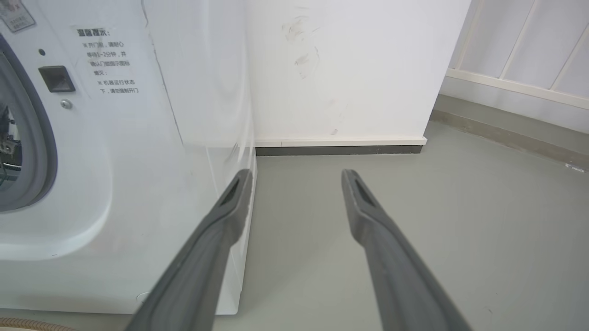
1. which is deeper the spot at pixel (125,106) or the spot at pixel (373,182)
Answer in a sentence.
Comparing the spot at pixel (373,182) and the spot at pixel (125,106), the more distant object is the spot at pixel (373,182).
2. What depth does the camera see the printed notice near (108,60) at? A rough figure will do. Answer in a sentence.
The camera is separated from the printed notice near (108,60) by 0.16 m.
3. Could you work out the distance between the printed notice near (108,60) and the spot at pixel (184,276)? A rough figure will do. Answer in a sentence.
The direct distance between the printed notice near (108,60) and the spot at pixel (184,276) works out to 0.18 m.
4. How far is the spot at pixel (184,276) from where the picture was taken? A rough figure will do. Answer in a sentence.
The distance between the camera and the spot at pixel (184,276) comes out to 0.06 m.
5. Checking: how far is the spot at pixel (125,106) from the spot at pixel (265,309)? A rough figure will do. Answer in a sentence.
Going straight from the spot at pixel (125,106) to the spot at pixel (265,309) covers 0.47 m.
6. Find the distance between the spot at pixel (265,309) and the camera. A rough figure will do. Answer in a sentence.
The range from the camera to the spot at pixel (265,309) is 0.48 m.
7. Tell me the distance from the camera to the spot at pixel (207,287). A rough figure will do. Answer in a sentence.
The distance between the camera and the spot at pixel (207,287) comes out to 0.06 m.
